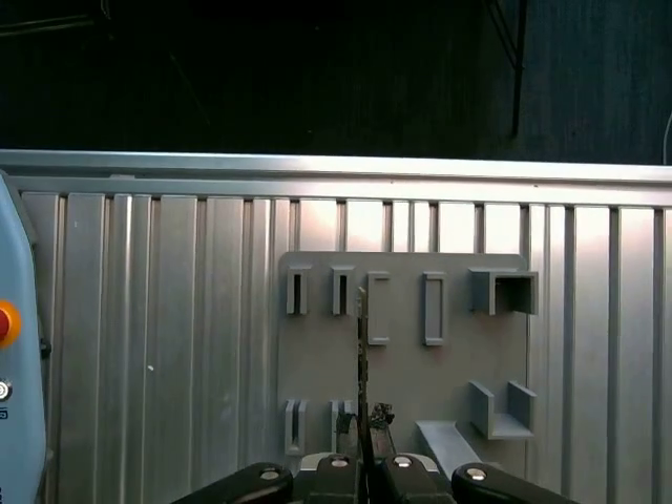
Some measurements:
Does the ribbed metal tabletop at (x=159, y=368) appear deeper in the image than point (x=87, y=95)? (yes/no)

no

Which is at less depth: point (x=143, y=414) or point (x=432, y=119)?

point (x=143, y=414)

The ribbed metal tabletop at (x=159, y=368) is how far from the grey holder plate at (x=315, y=368), in mm?

132 mm

Estimate the real-world distance between point (x=146, y=195) and point (x=143, y=414). I need it in mm.

185 mm

Let me know whether the grey holder plate at (x=315, y=368) is farther from the camera than 500 mm. (yes/no)

no

In this picture, how far from the camera is point (x=258, y=373), in mm?

350 mm

What depth would a depth sensor at the camera report for point (x=288, y=164), in mm?

353 mm

Point (x=146, y=195) — depth, in mm?

353 mm

